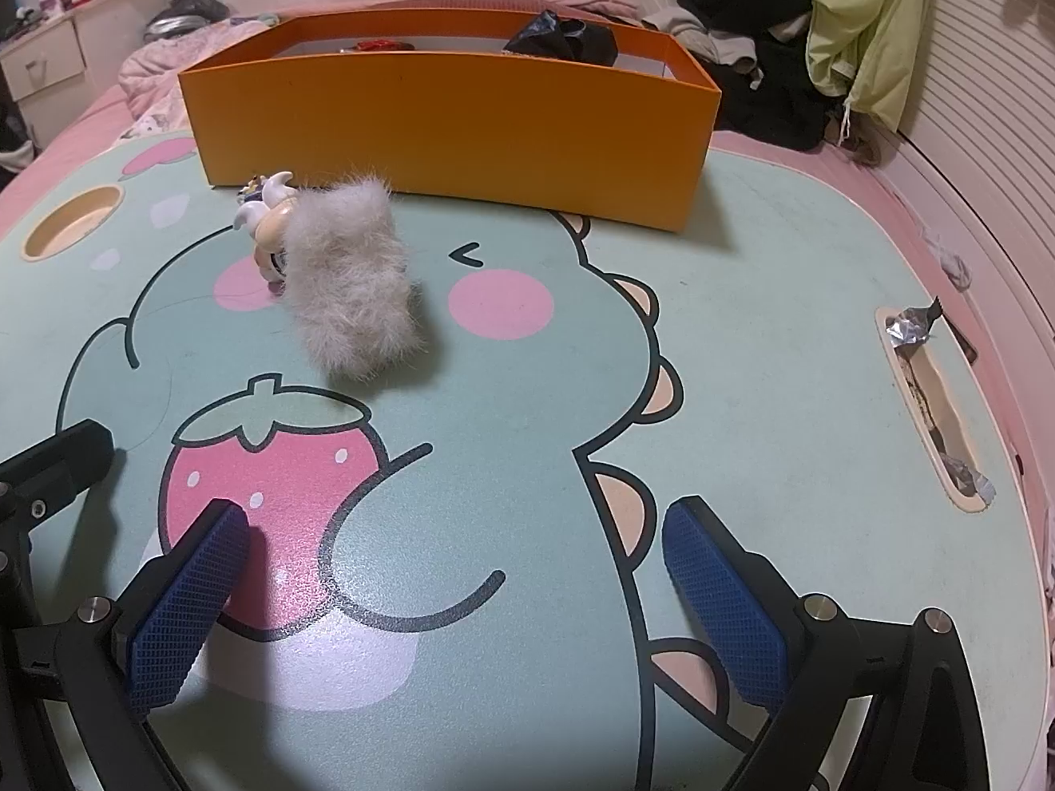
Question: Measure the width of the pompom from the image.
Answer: 3.4 cm.

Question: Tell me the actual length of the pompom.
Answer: 5.6 cm.

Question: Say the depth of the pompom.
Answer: 12.7 cm.

